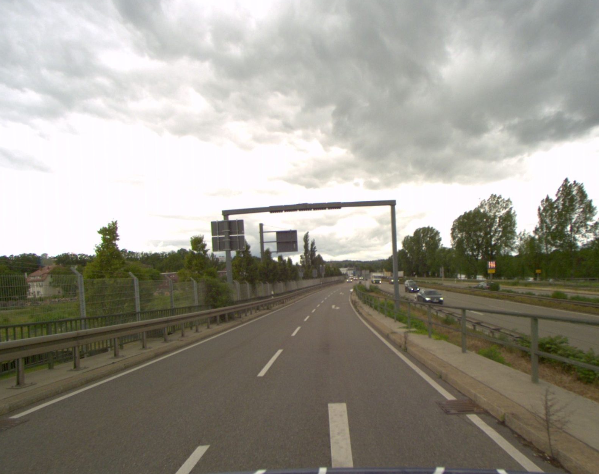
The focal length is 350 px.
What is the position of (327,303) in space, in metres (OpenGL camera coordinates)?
(2.79, -6.59, -33.48)

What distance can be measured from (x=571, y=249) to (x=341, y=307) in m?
59.6

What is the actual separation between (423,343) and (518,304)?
2820 cm

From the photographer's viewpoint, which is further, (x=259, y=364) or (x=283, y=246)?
(x=283, y=246)

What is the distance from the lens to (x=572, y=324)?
19932 mm

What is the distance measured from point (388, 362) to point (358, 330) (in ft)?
21.4

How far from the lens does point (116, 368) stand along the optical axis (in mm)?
7952

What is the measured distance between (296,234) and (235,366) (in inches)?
1277

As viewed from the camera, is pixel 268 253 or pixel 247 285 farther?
pixel 268 253

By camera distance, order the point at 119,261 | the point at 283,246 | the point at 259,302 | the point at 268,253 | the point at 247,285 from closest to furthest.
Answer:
the point at 119,261, the point at 259,302, the point at 247,285, the point at 268,253, the point at 283,246

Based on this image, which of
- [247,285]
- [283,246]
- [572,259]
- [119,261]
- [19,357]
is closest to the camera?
[19,357]

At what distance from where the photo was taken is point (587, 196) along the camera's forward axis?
61.2 metres

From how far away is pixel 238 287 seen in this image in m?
23.4

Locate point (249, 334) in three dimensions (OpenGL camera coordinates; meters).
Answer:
(-2.03, -4.01, -13.94)

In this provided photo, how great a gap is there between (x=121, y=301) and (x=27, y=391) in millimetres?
6054

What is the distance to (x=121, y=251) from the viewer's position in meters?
12.9

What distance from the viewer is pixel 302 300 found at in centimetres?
4132

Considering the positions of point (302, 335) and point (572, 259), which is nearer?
point (302, 335)

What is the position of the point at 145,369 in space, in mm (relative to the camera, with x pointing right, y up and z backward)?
(-3666, -3167, -8137)

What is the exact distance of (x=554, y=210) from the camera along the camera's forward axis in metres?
64.3

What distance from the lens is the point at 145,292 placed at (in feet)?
40.7

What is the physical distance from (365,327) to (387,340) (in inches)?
184

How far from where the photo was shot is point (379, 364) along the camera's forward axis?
7.74m
